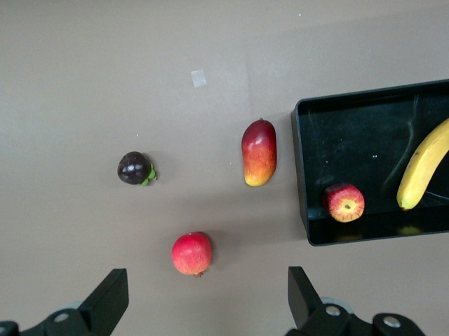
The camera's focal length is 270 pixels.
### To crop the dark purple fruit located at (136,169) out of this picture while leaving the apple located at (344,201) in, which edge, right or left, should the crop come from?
left

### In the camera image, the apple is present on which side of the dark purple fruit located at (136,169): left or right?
right

